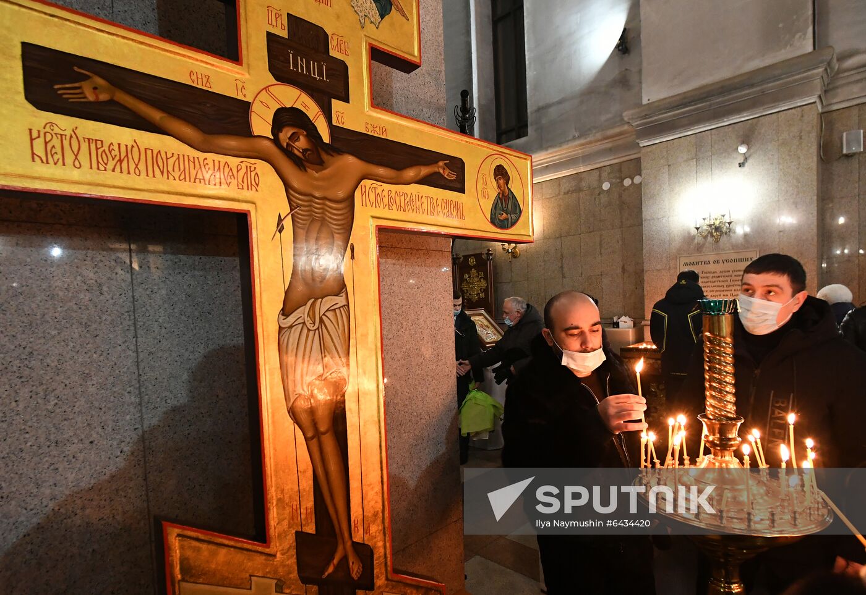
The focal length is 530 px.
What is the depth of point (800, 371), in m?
1.342
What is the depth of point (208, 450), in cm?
108.4
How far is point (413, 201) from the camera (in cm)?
118.9
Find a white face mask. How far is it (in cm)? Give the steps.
Position in the image: (761, 315)
Opposite edges: (740, 311), (790, 319)
Span in the image = √((790 − 740)² + (319 − 311)²) = 51 px
True span ≈ 13.8 cm
Distance = focal length × true span / span in the image = 530 × 13.8 / 51 = 143.4 cm
